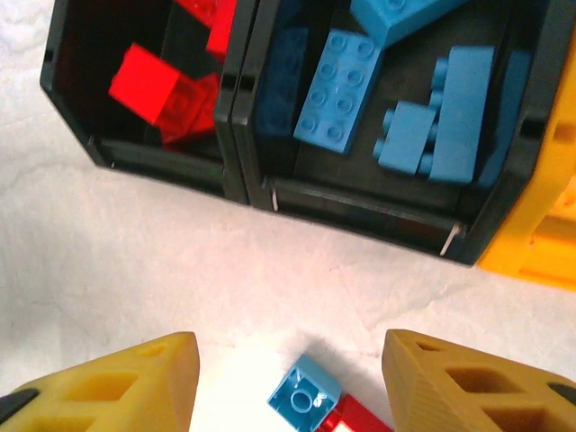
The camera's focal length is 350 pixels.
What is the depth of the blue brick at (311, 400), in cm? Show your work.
Physical size ≈ 3.2 cm
Endpoints: (283, 379), (329, 413)
Apparent size = sqrt((329 - 283)^2 + (413 - 379)^2) = 57 px
Distance = focal length * physical size / apparent size = 350 * 3.2 / 57 = 19.6 cm
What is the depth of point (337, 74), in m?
0.197
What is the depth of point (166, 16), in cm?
25.5
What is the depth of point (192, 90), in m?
0.206
